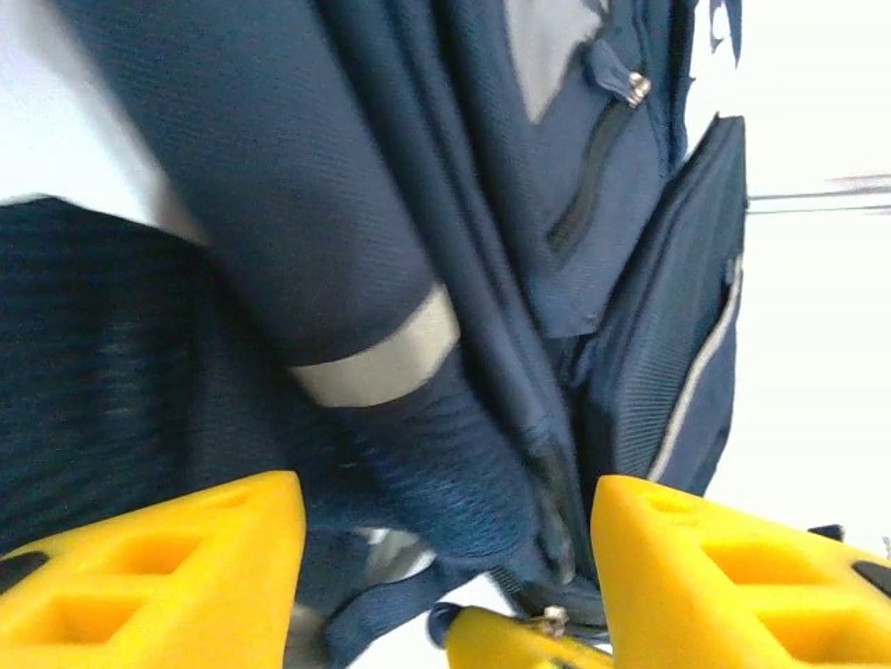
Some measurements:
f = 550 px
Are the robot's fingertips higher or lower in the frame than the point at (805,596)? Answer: In the frame, the robot's fingertips appear higher than the point at (805,596).
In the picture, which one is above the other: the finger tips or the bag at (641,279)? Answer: In the picture, the bag at (641,279) is above the finger tips.
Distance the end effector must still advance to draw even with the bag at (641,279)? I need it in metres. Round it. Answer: I'd say 0.12 metres.
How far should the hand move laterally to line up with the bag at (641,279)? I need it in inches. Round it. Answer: It comes to 3 inches to the right.
